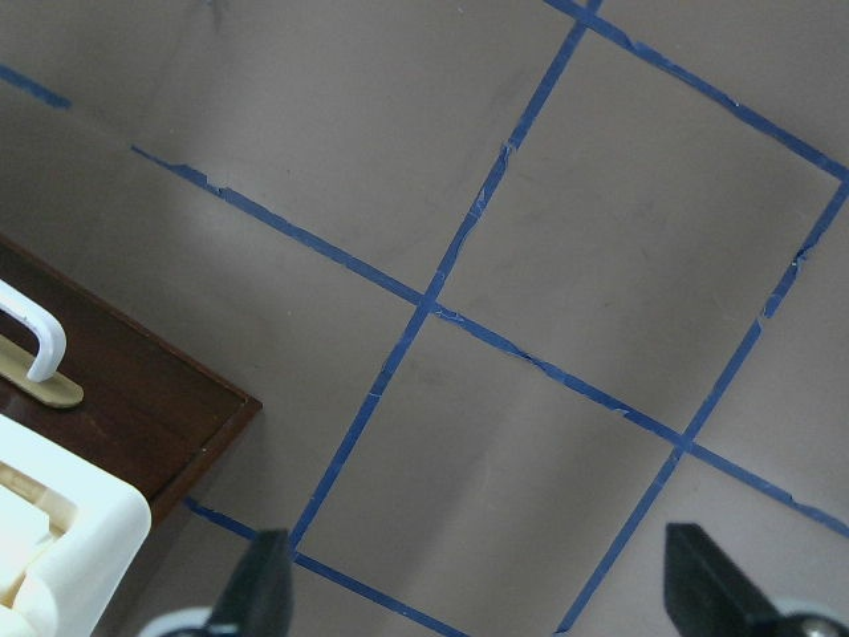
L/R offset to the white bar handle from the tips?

left by 22 centimetres

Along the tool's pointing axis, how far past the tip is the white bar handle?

16 centimetres

